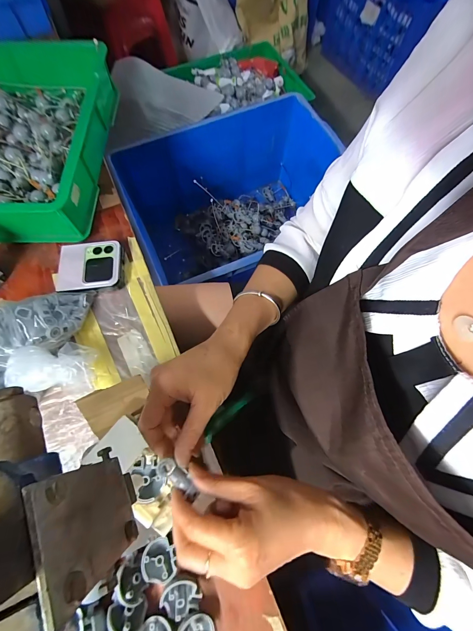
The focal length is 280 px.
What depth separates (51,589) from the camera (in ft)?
0.354

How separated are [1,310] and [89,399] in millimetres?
181

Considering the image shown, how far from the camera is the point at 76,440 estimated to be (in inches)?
13.53

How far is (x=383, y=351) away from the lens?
218 millimetres

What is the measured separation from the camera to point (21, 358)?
31.2 centimetres

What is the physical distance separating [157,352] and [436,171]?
0.339m

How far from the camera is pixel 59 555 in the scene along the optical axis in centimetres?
11.8

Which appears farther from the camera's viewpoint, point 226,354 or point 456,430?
point 226,354

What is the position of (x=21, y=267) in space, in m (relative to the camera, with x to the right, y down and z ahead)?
(-0.345, -0.077, 0.449)

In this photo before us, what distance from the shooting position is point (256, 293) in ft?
1.040

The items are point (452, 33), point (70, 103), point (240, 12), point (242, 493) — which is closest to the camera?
point (452, 33)

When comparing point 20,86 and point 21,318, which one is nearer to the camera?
point 21,318

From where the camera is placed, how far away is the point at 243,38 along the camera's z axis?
6.873ft

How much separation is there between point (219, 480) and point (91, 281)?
315 millimetres

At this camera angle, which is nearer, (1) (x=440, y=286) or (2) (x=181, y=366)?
(1) (x=440, y=286)

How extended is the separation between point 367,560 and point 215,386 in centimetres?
18.4

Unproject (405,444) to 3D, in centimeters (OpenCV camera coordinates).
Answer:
(11.8, 9.0, 19.5)

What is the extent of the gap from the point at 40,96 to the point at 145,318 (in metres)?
0.548

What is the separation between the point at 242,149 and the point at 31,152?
0.567 meters

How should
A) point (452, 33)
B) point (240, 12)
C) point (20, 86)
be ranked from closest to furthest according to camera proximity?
point (452, 33) < point (20, 86) < point (240, 12)

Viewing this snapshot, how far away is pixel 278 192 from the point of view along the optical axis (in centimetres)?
97.7

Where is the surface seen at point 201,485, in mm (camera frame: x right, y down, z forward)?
(-29, 140, 232)

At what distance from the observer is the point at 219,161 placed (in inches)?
33.97
